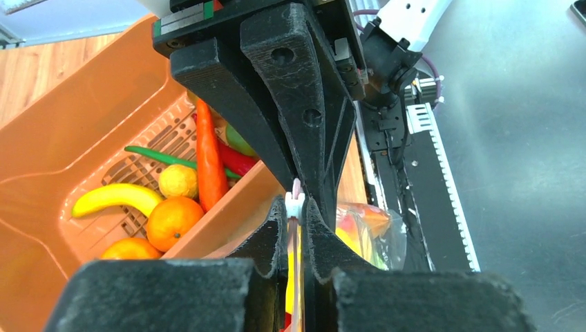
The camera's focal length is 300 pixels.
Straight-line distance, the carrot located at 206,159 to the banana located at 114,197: 14.8 cm.
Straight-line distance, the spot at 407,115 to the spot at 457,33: 20.3 cm.
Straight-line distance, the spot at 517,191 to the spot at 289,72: 48.1 cm.
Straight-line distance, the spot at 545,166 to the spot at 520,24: 28.0 cm.
